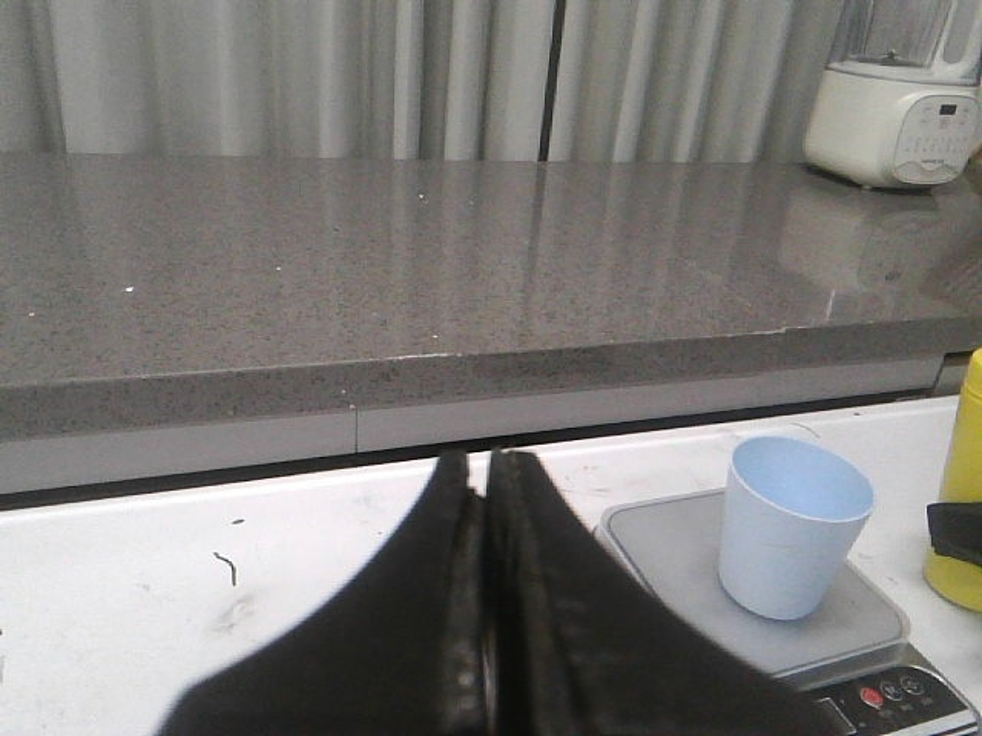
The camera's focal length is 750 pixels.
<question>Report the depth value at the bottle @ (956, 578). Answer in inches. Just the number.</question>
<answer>19.6</answer>
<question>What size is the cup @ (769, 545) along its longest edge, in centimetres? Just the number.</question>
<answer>10.0</answer>
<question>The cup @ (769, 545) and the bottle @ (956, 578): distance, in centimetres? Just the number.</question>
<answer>19.1</answer>
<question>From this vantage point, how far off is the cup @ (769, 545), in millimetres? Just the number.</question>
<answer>401</answer>
